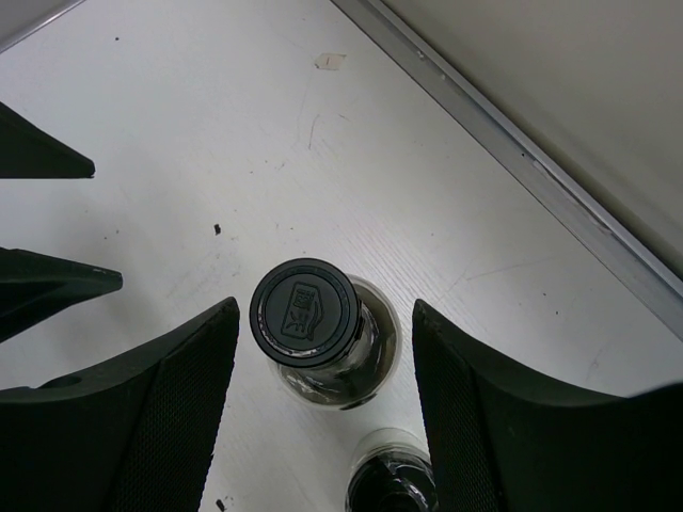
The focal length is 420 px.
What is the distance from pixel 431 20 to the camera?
43.5 cm

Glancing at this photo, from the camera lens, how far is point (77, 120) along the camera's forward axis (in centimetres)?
44.6

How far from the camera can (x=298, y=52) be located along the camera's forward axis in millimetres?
446

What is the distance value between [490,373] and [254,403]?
0.989ft

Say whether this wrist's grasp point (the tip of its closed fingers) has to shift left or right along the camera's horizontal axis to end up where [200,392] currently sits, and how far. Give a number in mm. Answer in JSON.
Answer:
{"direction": "left", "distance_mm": 31}

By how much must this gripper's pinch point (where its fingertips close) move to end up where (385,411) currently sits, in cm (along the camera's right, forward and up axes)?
(4.2, 19.1, -10.5)

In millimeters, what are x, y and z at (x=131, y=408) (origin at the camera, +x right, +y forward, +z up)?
(-38, 74, -26)

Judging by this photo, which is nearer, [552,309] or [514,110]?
[552,309]

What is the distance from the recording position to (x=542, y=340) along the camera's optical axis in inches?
13.60

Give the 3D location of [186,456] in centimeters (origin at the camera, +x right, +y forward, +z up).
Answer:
(-3.7, 10.0, -4.7)

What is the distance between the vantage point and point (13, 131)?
235 mm

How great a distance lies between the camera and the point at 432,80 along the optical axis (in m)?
0.440

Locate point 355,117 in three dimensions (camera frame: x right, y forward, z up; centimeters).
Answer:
(1.4, 41.8, 14.5)

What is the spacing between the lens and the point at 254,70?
0.444 m

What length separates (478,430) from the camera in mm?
77

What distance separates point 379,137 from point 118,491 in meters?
0.382

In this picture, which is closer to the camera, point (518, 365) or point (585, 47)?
point (518, 365)

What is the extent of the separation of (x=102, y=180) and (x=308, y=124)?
218 mm

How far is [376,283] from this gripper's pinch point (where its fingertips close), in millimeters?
224

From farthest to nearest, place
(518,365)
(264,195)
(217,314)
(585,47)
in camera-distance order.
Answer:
(264,195)
(585,47)
(217,314)
(518,365)

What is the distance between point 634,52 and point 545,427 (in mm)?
332

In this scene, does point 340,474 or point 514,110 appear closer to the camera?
point 340,474

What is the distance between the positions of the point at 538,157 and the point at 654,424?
419 mm

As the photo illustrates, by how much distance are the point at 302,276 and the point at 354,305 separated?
17 mm

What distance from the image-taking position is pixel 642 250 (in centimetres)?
37.3

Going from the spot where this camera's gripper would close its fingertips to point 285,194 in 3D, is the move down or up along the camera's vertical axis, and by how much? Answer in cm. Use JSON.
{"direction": "up", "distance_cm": 8.1}

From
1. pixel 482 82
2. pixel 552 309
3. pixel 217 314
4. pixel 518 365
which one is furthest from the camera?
pixel 482 82
